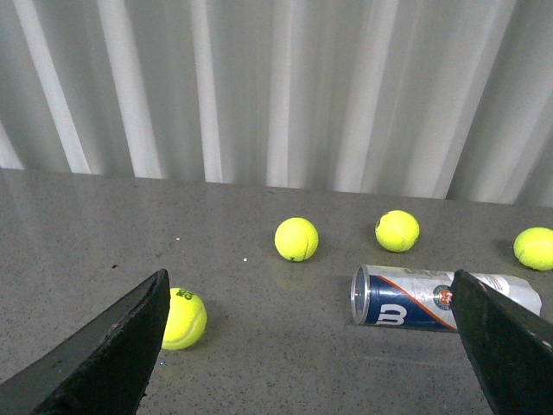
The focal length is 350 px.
### Let me know the depth of the spot at (91,186). Give it in centimetres.
Its depth is about 70.6 centimeters.

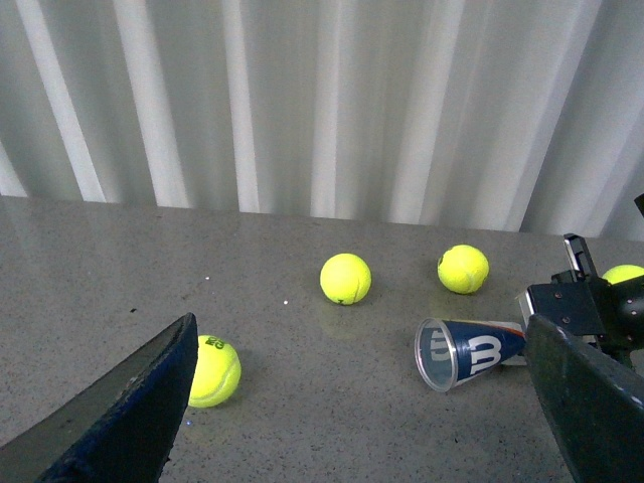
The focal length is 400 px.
### Let me know the depth of the spot at (152,332). Give it in centimetres.
Its depth is about 47.2 centimeters.

